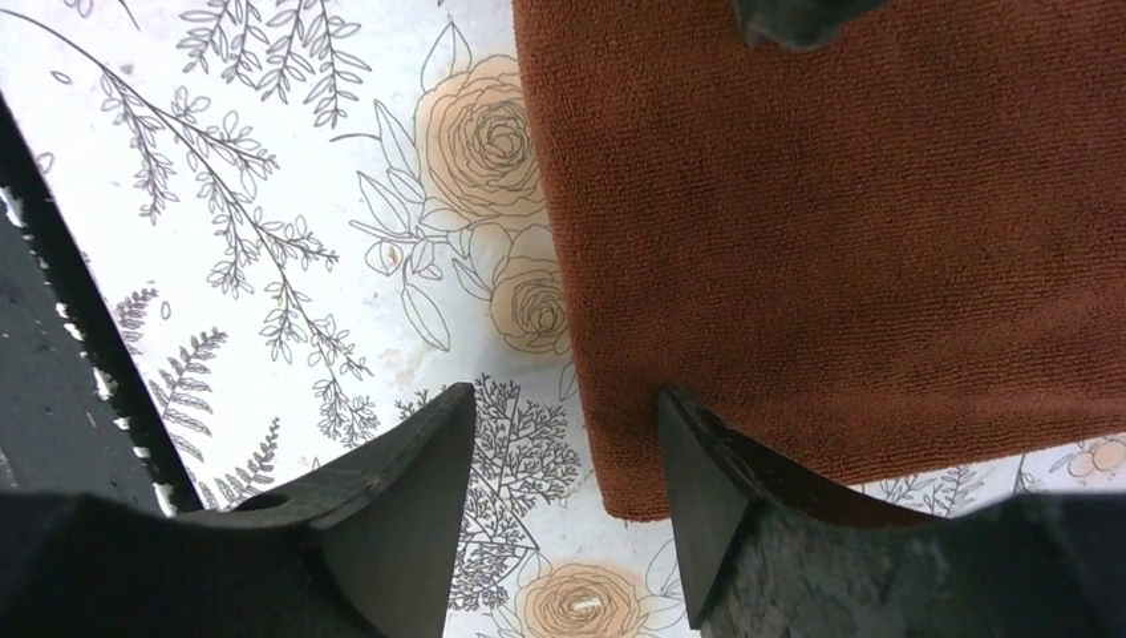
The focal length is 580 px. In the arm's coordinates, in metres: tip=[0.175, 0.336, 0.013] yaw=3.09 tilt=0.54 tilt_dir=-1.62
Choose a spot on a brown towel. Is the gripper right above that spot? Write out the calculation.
Brown towel: at (838, 212)
Spot straight below the gripper: (565, 376)
Error right in the picture ≈ 0.063 m
Error up in the picture ≈ 0.047 m
Picture right, in the arm's axes = (cos(yaw), sin(yaw)) = (cos(3.09), sin(3.09)) = (-0.999, 0.052)
Picture up, in the arm's axes = (-sin(yaw), cos(yaw)) = (-0.052, -0.999)
Move = error right × picture right + error up × picture up = 0.063 × (-0.999, 0.052) + 0.047 × (-0.052, -0.999) = (-0.065, -0.044) m
Goal = tip + move = (0.175, 0.336) + (-0.065, -0.044) = (0.110, 0.292) m
Distance to move = √((-0.065)² + (-0.044)²) = 0.078 m
Lined up (within 0.02 m)? 0.078 ≥ 0.02, so no
